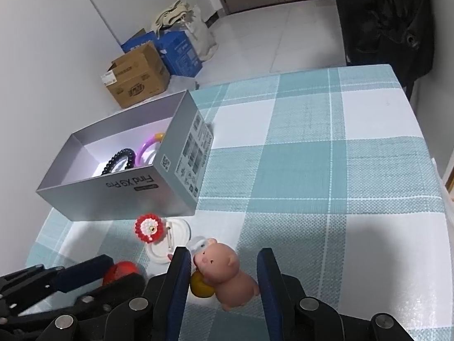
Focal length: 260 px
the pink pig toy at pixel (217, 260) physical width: 1.8 centimetres.
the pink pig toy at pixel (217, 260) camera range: 11.1 centimetres.
